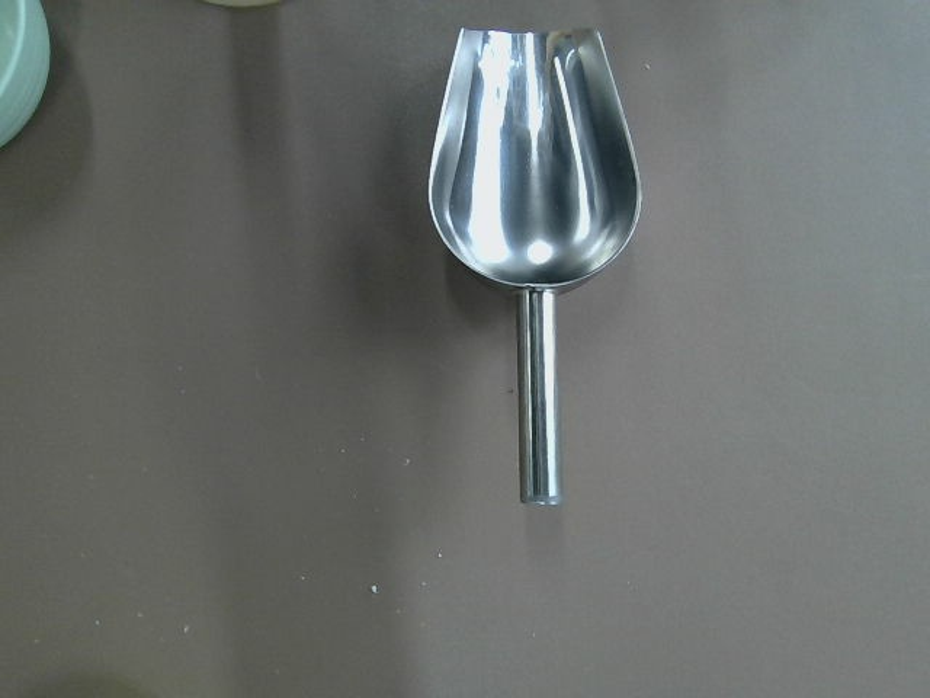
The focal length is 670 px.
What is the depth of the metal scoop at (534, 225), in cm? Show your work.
Real size ≈ 23.5 cm
Opposite edges: (534, 32), (534, 502)
Size in pixels = 502 - 32 = 470 px
Distance = focal length · real size / size in pixels = 670 · 23.5 / 470 = 33.5 cm
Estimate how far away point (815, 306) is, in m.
0.346
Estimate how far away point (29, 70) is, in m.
0.310
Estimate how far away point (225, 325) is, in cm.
34.8
